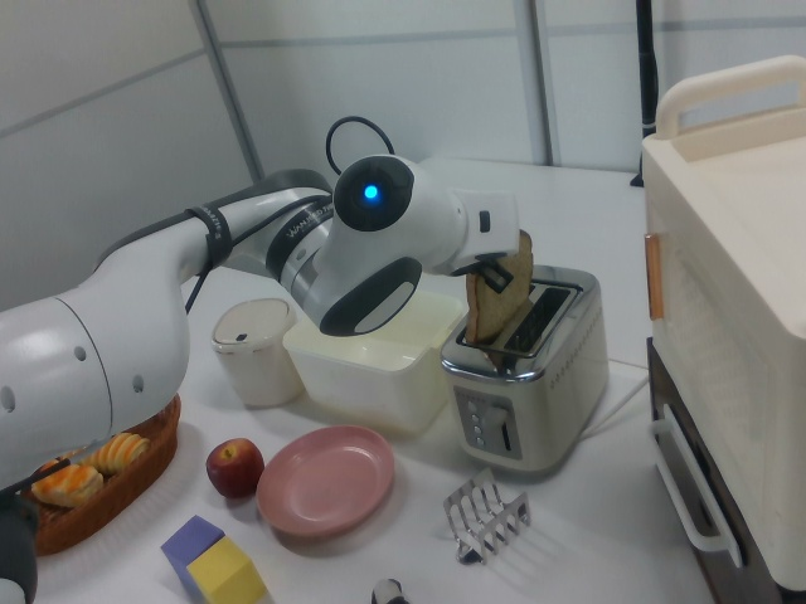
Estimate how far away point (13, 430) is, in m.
0.482
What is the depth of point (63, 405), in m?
0.499
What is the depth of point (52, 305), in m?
0.529
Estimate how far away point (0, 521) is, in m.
0.468
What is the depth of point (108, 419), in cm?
52.8
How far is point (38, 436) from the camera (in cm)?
49.4
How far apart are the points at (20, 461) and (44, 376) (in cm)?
5.8
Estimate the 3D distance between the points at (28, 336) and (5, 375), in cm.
3.1
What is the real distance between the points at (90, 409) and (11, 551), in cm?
9.7
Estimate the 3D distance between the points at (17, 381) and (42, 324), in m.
0.045
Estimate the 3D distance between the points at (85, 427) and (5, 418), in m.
0.052
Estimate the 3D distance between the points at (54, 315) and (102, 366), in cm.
4.8
